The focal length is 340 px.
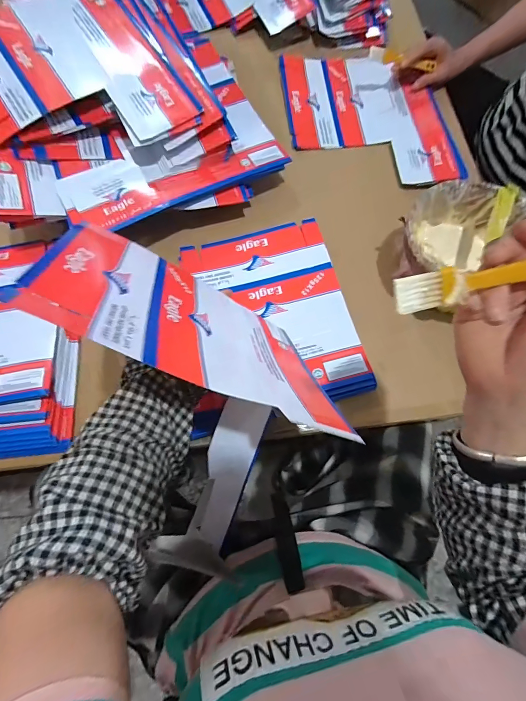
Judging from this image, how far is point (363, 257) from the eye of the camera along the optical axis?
58.2 centimetres

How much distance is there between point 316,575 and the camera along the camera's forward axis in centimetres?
36.8

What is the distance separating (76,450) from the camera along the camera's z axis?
0.277 metres

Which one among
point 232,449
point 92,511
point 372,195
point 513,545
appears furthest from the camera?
point 372,195

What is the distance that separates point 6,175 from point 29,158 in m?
0.047

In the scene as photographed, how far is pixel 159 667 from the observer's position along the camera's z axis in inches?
15.07

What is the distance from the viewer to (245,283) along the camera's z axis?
1.805ft

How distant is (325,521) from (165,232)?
502 mm

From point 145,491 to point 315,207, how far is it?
21.10 inches

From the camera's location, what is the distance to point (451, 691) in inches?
6.94

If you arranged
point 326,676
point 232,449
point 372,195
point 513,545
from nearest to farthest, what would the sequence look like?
point 326,676
point 513,545
point 232,449
point 372,195

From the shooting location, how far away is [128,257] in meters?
0.367

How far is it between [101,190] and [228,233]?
202mm

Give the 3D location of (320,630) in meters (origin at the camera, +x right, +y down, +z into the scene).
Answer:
(0.037, 0.179, 0.217)

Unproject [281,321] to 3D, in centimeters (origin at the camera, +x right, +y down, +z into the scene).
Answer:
(2.9, -4.6, 52.7)

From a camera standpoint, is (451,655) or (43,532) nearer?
(451,655)

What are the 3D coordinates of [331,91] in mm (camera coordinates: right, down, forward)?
(142, -535, 700)

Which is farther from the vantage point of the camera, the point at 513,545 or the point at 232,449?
the point at 232,449

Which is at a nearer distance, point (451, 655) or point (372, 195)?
point (451, 655)

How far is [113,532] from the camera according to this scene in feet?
0.760

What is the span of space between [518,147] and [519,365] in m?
0.665

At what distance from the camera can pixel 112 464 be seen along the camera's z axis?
0.272 meters

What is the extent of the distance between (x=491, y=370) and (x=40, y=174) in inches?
24.68
